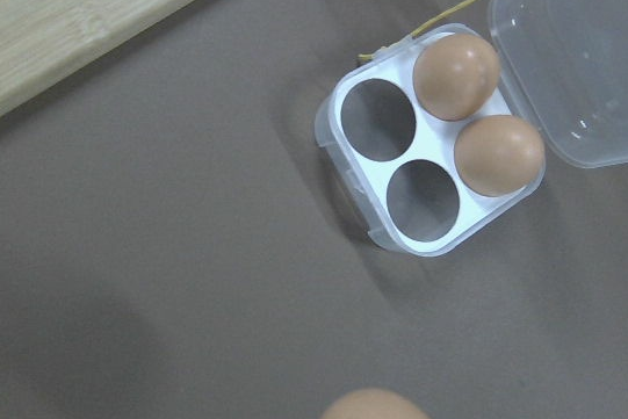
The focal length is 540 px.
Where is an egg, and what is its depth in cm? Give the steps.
Location: (499, 147)
Opposite edges: (454, 155), (543, 155)
Size in the image = 543 - 454 = 89 px
Physical size: about 4.4 cm
Distance from the camera = focal length * physical size / size in the image = 540 * 4.4 / 89 = 26.7 cm
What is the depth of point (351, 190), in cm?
28.2
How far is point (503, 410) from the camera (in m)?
0.312
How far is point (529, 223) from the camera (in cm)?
33.3
